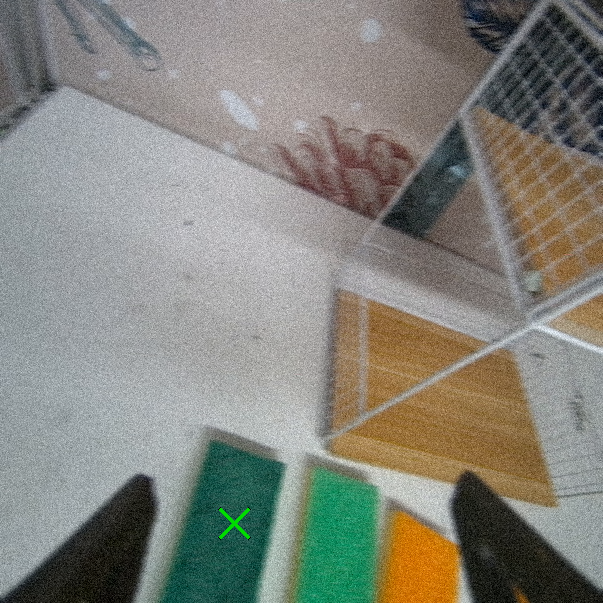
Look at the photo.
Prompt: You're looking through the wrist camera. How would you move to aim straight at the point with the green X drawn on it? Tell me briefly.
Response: It needs 5.0 centimetres to the left and 17.8 centimetres down.

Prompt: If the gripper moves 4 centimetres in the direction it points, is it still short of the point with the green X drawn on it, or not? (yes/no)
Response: Yes

